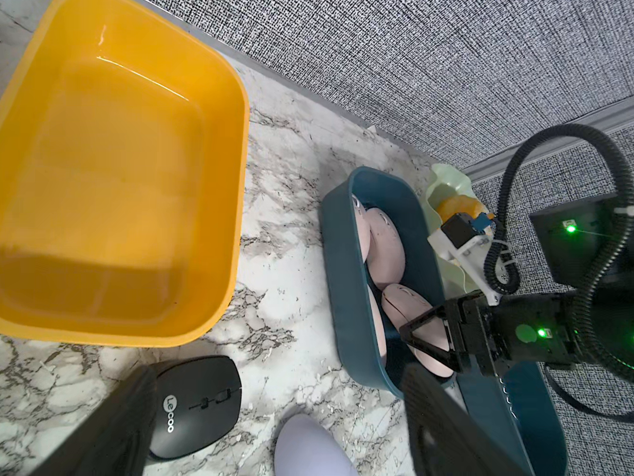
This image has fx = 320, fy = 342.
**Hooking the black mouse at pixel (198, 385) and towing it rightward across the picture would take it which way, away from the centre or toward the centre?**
toward the centre

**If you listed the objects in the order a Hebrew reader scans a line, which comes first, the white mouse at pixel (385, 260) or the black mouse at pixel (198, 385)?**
the white mouse

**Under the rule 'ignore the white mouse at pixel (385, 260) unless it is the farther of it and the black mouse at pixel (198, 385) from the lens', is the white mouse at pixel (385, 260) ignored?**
no

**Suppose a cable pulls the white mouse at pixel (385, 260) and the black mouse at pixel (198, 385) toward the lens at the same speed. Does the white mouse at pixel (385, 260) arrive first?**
no

